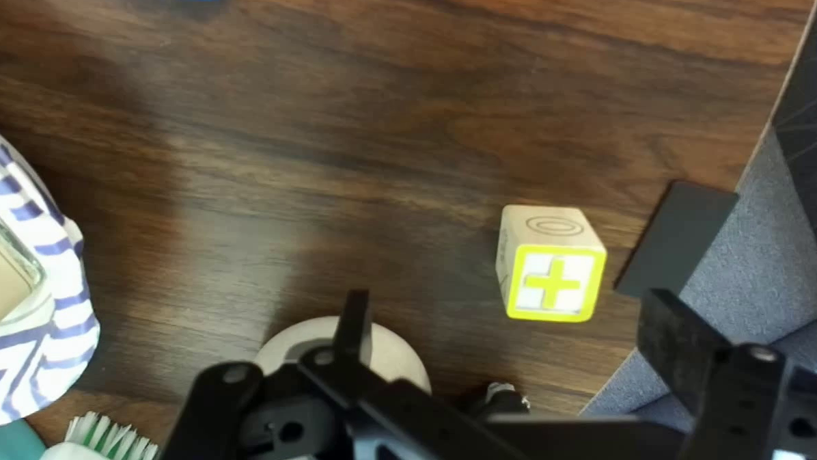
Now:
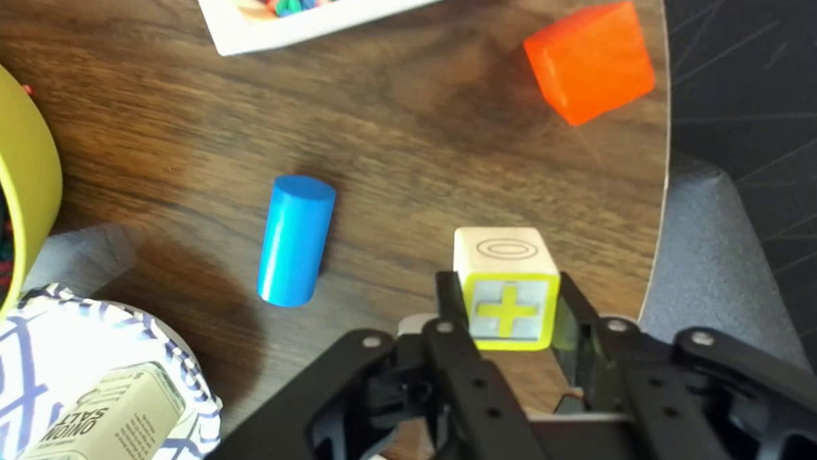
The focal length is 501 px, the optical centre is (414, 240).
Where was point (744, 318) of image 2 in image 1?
[756, 207]
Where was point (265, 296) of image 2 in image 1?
out of view
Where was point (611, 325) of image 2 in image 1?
on the gripper
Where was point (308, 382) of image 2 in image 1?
on the gripper
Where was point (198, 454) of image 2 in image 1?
[57, 337]
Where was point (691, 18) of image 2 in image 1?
out of view
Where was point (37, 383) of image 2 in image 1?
out of view
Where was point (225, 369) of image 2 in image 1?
[97, 200]
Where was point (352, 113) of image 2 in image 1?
out of view
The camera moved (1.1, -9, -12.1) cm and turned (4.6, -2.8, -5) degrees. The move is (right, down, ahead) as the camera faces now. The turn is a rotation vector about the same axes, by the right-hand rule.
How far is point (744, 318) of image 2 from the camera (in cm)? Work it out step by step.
In image 1: (756, 207)
Lens distortion: small
Corrected for the turn = (756, 207) rotated by (-4.6, 2.8, 5) degrees = (793, 279)
Shift in x = 793 - 744 = 49 px
Pixels from centre = 793 - 414 = 379 px
Depth = (focal length × move right - pixels from centre × move ahead) / shift = (501 × 1.1 - 379 × (-12.1)) / 49 = (551.1 - (-4585.9)) / 49 = 5137 / 49 = 104.8 cm
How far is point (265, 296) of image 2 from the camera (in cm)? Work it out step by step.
In image 1: out of view, so can't triangulate
Depth ≈ 25.4 cm
